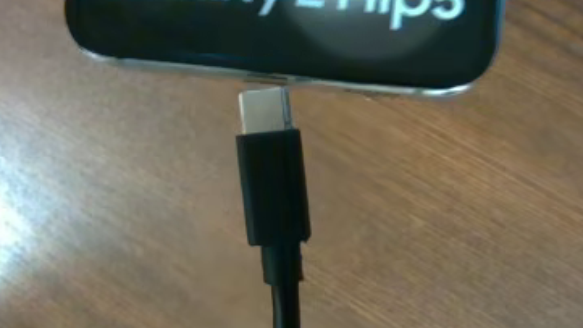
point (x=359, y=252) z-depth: 28.1 centimeters
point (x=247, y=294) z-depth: 28.9 centimeters
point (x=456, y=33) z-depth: 7.8 centimeters
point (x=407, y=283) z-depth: 27.4 centimeters
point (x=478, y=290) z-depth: 26.7 centimeters
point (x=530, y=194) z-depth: 26.9 centimeters
